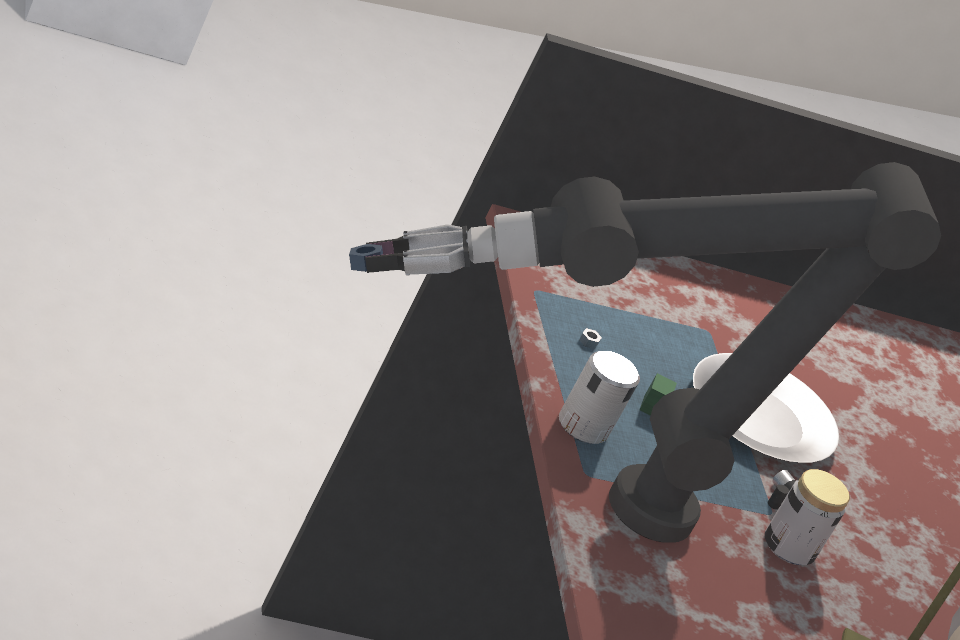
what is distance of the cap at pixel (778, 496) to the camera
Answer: 4.15 m
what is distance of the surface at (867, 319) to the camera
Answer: 4.67 m
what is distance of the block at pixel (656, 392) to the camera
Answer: 4.20 m
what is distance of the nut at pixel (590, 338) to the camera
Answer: 4.29 m
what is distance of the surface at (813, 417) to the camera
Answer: 4.36 m
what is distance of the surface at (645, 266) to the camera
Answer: 4.53 m
